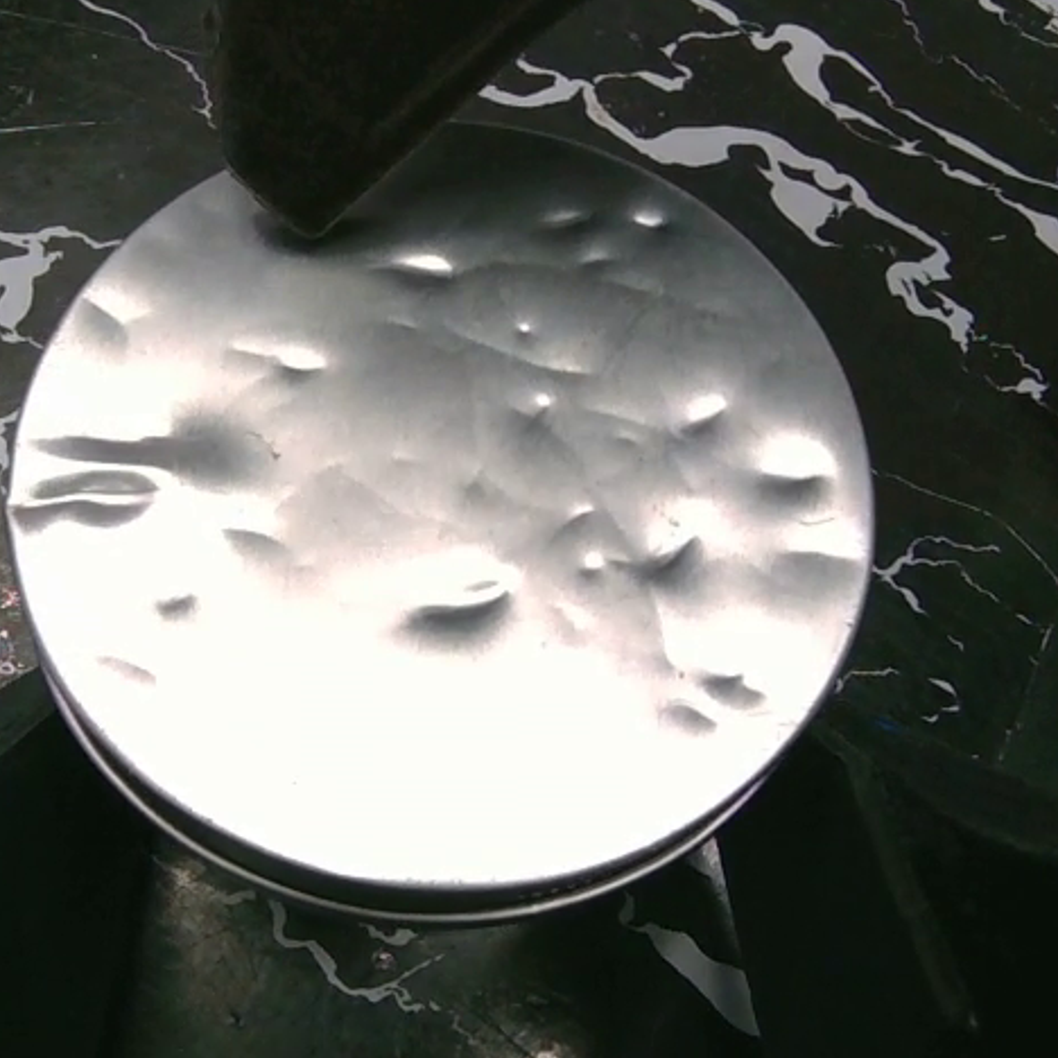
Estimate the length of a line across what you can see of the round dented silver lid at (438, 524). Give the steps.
Real size ≈ 7.9 cm
Edges: (31, 611), (862, 434)
Size in pixels = sqrt((862 - 31)^2 + (611 - 434)^2) = 850 px
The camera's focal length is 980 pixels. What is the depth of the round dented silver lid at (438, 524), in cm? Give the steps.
Depth = focal length * real size / size in pixels = 980 * 7.9 / 850 = 9.1 cm
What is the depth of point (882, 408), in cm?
18.9
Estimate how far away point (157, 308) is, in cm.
9.7
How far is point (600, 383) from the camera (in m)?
0.095
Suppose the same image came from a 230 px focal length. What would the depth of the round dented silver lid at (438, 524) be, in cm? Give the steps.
Depth = focal length * real size / size in pixels = 230 * 7.9 / 850 = 2.1 cm
